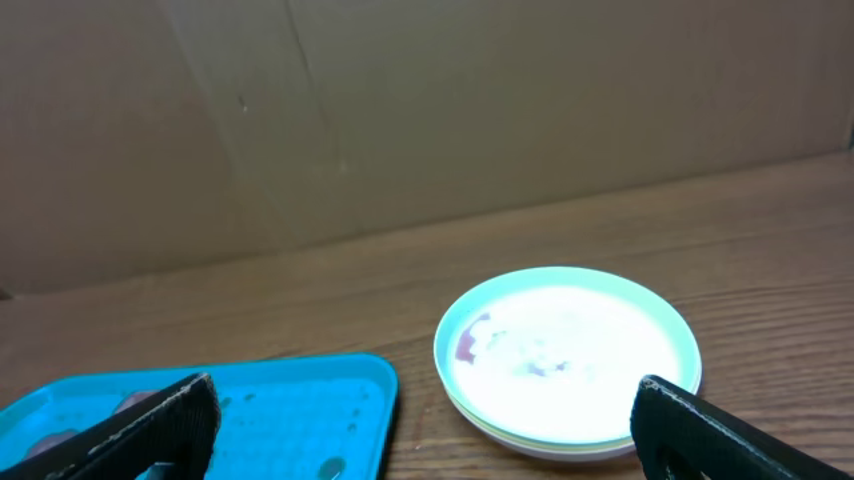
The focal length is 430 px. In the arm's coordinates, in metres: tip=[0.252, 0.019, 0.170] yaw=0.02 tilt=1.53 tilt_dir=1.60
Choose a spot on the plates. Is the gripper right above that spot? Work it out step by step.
Plates: pixel (567, 354)
Spot straight below the gripper: below the picture
Offset right in the picture ≈ 0.072 m
Offset up in the picture ≈ 0.190 m
Picture right, in the arm's axes = (cos(yaw), sin(yaw)) = (cos(0.02), sin(0.02)) = (1.000, 0.020)
Picture up, in the arm's axes = (-sin(yaw), cos(yaw)) = (-0.020, 1.000)
Move = offset right × picture right + offset up × picture up = 0.072 × (1.000, 0.020) + 0.190 × (-0.020, 1.000) = (0.068, 0.191) m
Target = tip + move = (0.252, 0.019) + (0.068, 0.191) = (0.320, 0.210) m
Length of the move = √(0.068² + 0.191²) = 0.203 m
Lined up (within 0.02 m)? 0.203 ≥ 0.02, so no
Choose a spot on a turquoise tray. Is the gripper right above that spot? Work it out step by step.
Turquoise tray: pixel (267, 392)
Spot straight below the gripper: below the picture
Offset right in the picture ≈ -0.186 m
Offset up in the picture ≈ 0.210 m
Picture right, in the arm's axes = (cos(yaw), sin(yaw)) = (cos(0.02), sin(0.02)) = (1.000, 0.020)
Picture up, in the arm's axes = (-sin(yaw), cos(yaw)) = (-0.020, 1.000)
Move = offset right × picture right + offset up × picture up = -0.186 × (1.000, 0.020) + 0.210 × (-0.020, 1.000) = (-0.190, 0.206) m
Target = tip + move = (0.252, 0.019) + (-0.190, 0.206) = (0.062, 0.225) m
Length of the move = √((-0.190)² + 0.206²) = 0.280 m
Lined up (within 0.02 m)? 0.280 ≥ 0.02, so no
